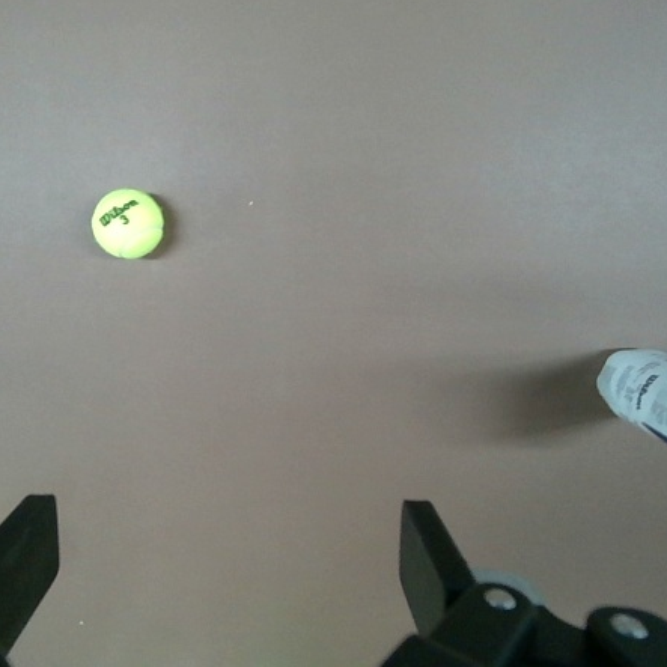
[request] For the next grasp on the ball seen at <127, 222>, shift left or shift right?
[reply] left
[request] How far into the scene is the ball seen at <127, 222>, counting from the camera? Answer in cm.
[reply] 55.7 centimetres
